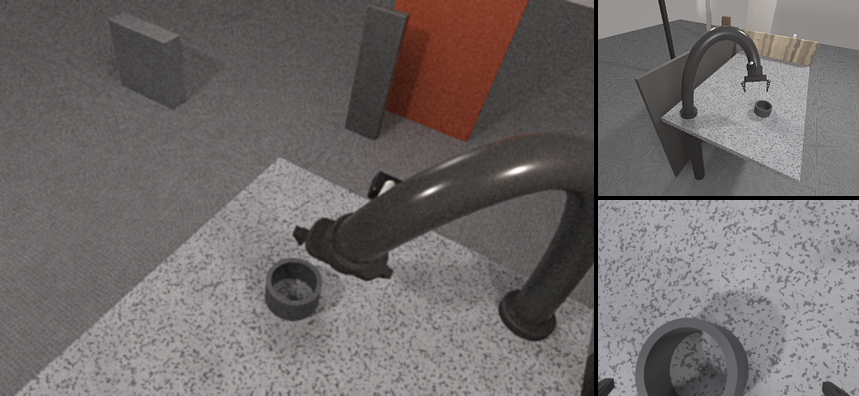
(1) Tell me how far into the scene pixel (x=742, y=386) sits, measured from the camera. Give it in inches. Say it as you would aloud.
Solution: nine inches
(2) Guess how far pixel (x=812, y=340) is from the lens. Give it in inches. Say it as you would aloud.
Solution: ten inches
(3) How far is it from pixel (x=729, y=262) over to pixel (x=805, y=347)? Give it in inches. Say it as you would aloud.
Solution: five inches
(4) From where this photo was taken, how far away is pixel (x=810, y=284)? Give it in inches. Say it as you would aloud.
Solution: ten inches
